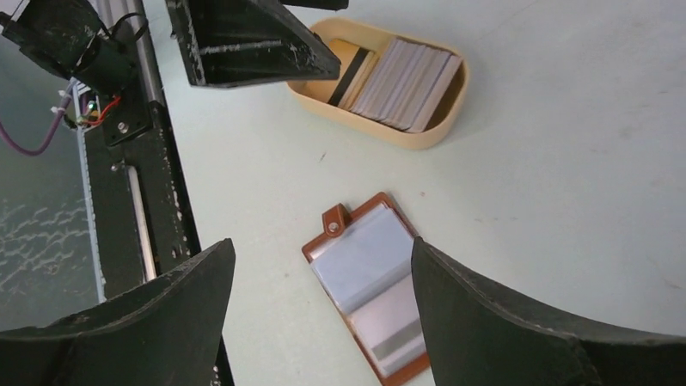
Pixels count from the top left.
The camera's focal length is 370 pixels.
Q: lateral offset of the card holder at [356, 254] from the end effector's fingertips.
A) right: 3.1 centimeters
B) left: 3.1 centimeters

A)

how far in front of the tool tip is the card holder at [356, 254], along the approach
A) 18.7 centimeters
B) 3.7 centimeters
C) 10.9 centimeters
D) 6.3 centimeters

C)

